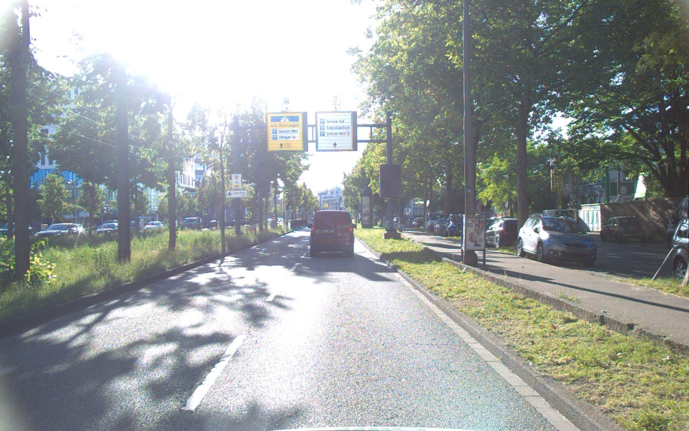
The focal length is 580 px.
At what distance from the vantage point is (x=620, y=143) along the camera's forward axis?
40.1 metres

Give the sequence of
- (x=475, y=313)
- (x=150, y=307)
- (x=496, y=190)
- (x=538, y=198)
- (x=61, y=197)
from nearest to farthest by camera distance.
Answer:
1. (x=475, y=313)
2. (x=150, y=307)
3. (x=61, y=197)
4. (x=538, y=198)
5. (x=496, y=190)

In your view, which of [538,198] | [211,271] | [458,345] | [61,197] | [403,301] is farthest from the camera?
[538,198]

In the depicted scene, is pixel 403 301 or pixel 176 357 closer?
pixel 176 357

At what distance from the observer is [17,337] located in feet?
24.9

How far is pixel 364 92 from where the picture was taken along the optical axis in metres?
47.1

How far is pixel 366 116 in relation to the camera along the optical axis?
46.3m

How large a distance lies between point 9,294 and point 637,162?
42391 mm

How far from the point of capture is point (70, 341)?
7191 mm

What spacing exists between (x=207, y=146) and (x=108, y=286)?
21.1m

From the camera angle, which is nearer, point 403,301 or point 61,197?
point 403,301

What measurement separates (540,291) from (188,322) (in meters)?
5.94

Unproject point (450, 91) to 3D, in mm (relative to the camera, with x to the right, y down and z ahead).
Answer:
(4570, -5215, 26360)

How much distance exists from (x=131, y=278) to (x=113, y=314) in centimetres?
351

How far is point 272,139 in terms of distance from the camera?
3514 centimetres

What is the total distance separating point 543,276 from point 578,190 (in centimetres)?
5907

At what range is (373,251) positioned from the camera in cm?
2609

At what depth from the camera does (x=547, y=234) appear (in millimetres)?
18499

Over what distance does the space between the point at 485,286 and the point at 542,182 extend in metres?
58.9

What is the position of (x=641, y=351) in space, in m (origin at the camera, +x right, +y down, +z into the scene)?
(2.93, 1.34, 5.82)

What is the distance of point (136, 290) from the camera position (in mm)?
12264

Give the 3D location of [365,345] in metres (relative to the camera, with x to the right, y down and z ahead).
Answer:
(0.19, 1.55, 7.09)
